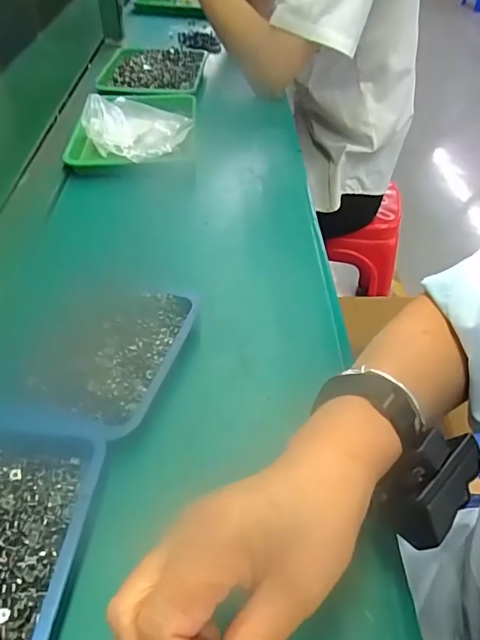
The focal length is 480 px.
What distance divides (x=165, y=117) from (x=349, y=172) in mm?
428

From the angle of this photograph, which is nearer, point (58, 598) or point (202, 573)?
point (202, 573)

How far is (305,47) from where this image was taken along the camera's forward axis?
0.765 metres

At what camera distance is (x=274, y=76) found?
0.872 meters

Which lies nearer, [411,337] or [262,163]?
[411,337]

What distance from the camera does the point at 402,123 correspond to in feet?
3.069

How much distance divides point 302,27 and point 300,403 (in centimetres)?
63.4

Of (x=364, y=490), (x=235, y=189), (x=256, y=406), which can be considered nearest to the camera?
(x=364, y=490)

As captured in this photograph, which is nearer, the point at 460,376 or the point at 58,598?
the point at 58,598

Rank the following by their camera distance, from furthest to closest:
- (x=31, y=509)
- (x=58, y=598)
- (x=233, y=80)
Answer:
1. (x=233, y=80)
2. (x=31, y=509)
3. (x=58, y=598)

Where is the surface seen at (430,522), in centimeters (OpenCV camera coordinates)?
(9.7, 10.3, 24.4)

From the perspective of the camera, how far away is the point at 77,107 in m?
0.789

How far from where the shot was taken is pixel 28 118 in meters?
1.103

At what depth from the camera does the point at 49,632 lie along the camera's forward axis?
24.0cm

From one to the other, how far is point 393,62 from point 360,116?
0.335ft

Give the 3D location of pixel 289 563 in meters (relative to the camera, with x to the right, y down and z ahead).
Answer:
(0.020, 0.096, 0.190)

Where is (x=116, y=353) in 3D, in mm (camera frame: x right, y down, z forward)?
(-92, 25, 357)

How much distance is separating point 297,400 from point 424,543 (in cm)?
13.5

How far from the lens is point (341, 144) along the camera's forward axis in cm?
92.7

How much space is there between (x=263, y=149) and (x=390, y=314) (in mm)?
589

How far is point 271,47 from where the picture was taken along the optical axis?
30.33 inches

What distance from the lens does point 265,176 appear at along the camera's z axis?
63.1 centimetres

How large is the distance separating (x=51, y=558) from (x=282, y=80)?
86.4 centimetres
